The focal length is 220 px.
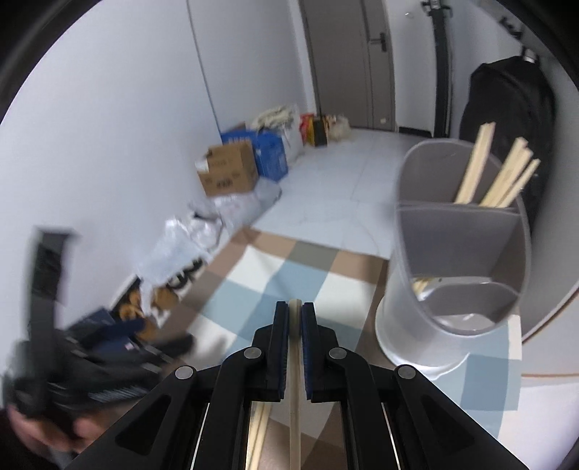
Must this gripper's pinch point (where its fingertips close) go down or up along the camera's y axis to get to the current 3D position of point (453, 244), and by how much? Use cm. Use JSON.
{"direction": "up", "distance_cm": 4.2}

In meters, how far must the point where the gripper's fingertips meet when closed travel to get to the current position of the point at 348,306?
0.129

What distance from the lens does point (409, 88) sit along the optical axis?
1493mm

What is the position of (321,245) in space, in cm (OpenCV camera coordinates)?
(3.6, -0.8, 31.6)

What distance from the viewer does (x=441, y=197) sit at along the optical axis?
14.4 cm

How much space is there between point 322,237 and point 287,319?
0.844 m

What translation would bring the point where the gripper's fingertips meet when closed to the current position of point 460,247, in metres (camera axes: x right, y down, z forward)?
(0.122, -0.040, 0.005)

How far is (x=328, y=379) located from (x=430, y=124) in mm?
2438

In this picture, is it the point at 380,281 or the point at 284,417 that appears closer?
the point at 284,417

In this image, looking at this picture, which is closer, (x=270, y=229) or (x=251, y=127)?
(x=270, y=229)

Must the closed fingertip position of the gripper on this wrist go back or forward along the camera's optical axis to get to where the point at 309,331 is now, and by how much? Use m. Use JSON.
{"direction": "back", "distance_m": 0.038}

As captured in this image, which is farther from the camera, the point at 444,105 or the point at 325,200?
the point at 444,105

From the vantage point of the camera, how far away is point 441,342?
4.34 inches

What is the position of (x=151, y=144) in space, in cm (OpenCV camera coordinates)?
(-63.9, -47.1, 75.2)

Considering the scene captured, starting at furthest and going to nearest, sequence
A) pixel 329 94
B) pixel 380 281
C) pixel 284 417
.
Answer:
1. pixel 329 94
2. pixel 380 281
3. pixel 284 417

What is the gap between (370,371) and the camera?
0.065 metres

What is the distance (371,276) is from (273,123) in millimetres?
1233

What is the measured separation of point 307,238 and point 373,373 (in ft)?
2.896

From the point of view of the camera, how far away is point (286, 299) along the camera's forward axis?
0.258m

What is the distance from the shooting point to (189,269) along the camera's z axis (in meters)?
0.820

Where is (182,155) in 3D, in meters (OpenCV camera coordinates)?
(-0.560, -0.475, 0.929)

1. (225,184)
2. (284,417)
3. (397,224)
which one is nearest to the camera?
(397,224)

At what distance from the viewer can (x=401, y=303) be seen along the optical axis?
13.0cm

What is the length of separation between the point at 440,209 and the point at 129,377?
0.220 metres

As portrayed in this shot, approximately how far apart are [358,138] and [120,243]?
6.401ft

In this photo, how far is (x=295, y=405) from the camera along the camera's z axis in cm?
10.0

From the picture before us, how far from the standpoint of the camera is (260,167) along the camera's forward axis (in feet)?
3.835
